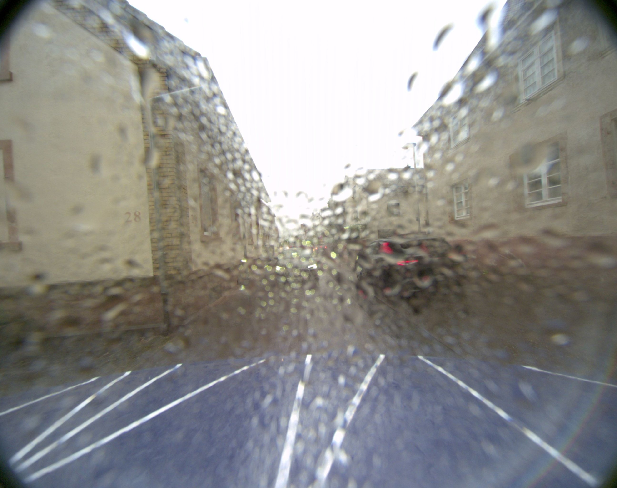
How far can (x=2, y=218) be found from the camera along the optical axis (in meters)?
3.94

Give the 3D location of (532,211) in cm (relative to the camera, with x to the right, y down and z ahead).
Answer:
(625, -97, 608)

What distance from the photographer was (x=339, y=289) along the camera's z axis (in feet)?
25.7

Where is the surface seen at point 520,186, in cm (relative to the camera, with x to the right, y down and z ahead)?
(605, -171, 622)

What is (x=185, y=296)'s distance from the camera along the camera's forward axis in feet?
14.3

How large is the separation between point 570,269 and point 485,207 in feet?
9.82

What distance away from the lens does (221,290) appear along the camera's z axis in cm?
655

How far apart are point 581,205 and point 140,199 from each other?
30.9 feet

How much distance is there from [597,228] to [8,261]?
11704mm

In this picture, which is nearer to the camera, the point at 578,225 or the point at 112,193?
the point at 112,193

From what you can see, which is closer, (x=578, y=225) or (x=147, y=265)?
(x=147, y=265)

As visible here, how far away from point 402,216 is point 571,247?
17163 mm

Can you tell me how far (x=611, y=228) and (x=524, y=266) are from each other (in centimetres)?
197

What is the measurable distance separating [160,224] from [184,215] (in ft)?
2.14

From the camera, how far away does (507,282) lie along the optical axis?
6710 millimetres

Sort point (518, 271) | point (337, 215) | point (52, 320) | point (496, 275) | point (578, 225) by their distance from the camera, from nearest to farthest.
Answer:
1. point (52, 320)
2. point (578, 225)
3. point (518, 271)
4. point (496, 275)
5. point (337, 215)

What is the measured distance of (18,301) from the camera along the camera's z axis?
3876 millimetres

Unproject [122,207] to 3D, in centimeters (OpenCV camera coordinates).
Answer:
(-355, -74, 412)

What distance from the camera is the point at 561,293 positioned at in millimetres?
5183

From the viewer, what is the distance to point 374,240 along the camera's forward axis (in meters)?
21.4

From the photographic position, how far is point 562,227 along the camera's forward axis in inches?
207

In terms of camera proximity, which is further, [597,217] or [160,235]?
[597,217]

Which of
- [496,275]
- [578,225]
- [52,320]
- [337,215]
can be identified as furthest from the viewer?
[337,215]
